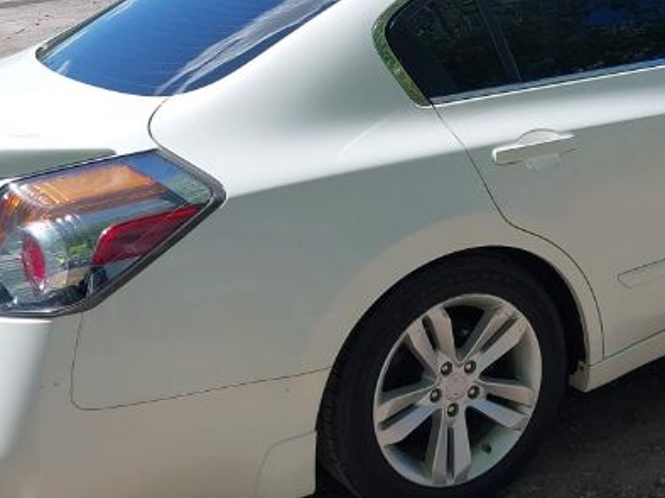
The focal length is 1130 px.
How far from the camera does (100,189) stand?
8.76ft

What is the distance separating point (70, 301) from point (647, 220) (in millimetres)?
1587

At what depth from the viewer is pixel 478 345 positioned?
3046 mm

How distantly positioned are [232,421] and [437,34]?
45.3 inches

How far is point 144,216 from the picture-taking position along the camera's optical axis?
264 centimetres

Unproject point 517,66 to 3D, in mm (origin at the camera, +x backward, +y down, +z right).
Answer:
(-3081, -507, 512)

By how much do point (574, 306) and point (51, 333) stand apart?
1.42m

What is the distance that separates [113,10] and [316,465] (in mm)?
1721

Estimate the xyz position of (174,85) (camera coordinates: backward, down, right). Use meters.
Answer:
(-2.97, -0.42, -0.40)

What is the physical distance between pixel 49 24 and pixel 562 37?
37.3ft

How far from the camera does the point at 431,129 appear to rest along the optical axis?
9.50ft

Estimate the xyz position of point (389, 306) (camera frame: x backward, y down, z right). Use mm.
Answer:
(-2839, 143, 143)

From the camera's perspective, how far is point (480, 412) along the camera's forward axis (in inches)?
124

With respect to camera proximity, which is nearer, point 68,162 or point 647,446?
point 68,162

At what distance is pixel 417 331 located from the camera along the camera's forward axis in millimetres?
2923

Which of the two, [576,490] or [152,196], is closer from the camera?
[152,196]

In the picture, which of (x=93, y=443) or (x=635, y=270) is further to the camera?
(x=635, y=270)

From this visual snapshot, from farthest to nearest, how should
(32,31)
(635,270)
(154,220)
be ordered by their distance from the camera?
(32,31), (635,270), (154,220)

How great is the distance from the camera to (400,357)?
2.99 meters

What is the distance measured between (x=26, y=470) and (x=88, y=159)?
2.38ft

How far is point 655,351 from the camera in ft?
11.1

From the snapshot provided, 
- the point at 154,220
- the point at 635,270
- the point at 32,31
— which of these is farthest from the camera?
the point at 32,31

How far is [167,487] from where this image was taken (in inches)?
111
